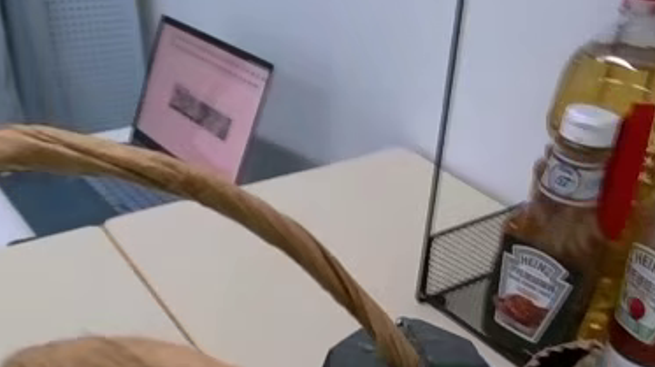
[INFO] the bottle near [543, 280] measured width: 6.5 cm
[INFO] the bottle near [543, 280] range from camera: 48.0 cm
